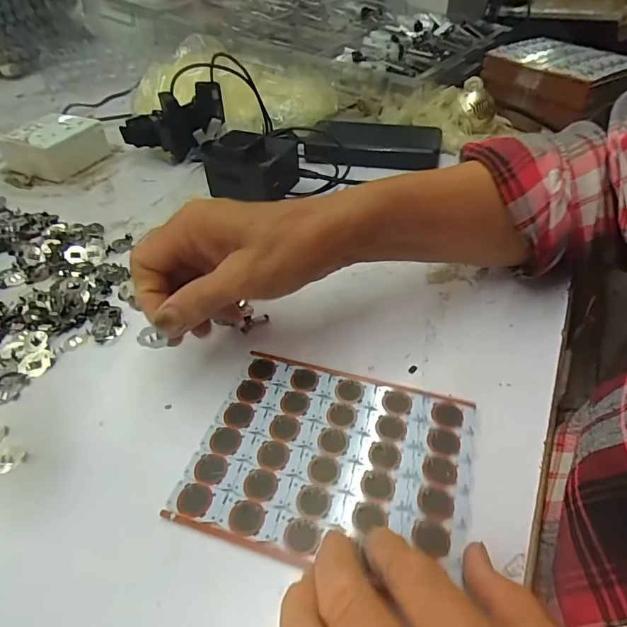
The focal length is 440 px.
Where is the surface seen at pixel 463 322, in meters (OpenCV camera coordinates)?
(0.111, 0.007, 0.322)

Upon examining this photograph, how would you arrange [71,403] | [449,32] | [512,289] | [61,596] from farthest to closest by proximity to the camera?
[449,32], [512,289], [71,403], [61,596]

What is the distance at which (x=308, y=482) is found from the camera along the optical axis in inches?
9.28

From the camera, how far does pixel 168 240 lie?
0.816ft

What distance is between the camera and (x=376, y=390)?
276 millimetres

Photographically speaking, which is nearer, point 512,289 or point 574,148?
point 574,148

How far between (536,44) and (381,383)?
1.770ft

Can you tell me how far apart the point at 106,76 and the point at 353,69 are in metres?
0.472

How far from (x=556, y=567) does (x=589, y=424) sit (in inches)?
2.93

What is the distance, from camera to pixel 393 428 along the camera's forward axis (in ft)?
0.845

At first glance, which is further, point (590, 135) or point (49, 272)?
point (49, 272)

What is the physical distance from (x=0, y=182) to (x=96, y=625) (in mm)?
501

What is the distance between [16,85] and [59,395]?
0.710 meters

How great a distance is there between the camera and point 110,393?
287 millimetres

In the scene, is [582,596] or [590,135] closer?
[582,596]

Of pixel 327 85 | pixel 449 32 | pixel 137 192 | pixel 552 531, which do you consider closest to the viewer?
pixel 552 531

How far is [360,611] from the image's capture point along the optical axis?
150 millimetres

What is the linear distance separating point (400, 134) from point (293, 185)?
0.160 metres

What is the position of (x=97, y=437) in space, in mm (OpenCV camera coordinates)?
(-131, 75, 264)

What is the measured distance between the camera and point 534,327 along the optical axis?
1.035 ft

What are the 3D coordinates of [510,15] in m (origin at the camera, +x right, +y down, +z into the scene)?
(0.482, -0.727, 1.066)

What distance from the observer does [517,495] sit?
22.9 centimetres

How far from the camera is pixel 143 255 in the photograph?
0.256 m
